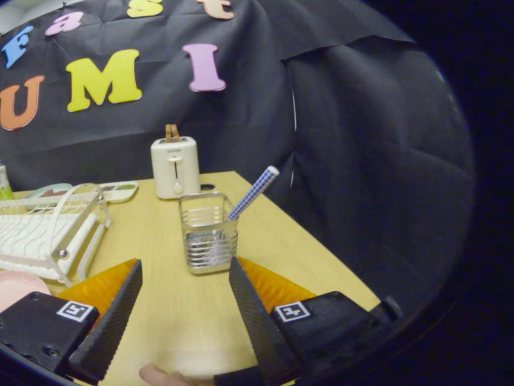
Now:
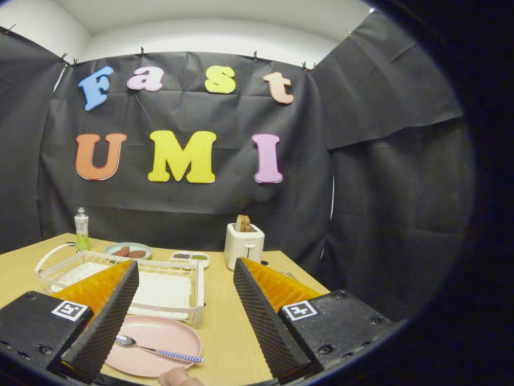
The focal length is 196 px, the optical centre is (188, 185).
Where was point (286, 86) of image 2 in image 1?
[224, 6]
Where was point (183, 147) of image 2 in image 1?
[101, 69]
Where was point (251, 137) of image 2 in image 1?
[182, 48]
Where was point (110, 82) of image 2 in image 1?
[30, 37]
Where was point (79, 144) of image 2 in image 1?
[1, 100]
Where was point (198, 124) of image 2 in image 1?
[118, 46]
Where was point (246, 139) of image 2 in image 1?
[177, 51]
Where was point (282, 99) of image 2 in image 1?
[219, 15]
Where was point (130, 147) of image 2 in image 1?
[48, 85]
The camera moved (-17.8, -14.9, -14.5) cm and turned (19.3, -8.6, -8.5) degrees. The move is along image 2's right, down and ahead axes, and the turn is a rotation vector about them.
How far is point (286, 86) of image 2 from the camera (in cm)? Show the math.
In image 1: (224, 6)
Lens distortion: too large to triangulate
Depth by eye ≈ 104.0 cm
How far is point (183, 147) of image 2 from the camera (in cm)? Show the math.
In image 1: (101, 69)
Lens distortion: too large to triangulate
Depth by eye ≈ 103.0 cm
